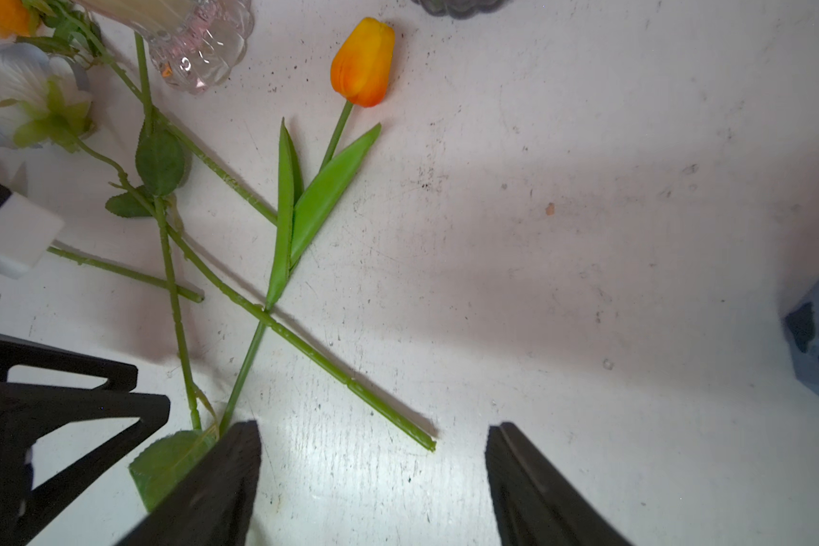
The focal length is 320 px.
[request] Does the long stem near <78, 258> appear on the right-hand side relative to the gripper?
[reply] no
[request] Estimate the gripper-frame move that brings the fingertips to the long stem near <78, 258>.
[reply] left 260 mm, down 34 mm and forward 181 mm
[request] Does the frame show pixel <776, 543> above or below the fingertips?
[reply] below
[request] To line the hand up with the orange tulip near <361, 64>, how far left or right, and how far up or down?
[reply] left 12 mm and up 99 mm
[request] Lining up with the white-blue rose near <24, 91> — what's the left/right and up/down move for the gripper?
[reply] left 276 mm and up 86 mm
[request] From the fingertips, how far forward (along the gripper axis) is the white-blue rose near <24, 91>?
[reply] 210 mm
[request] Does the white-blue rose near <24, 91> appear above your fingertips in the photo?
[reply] yes
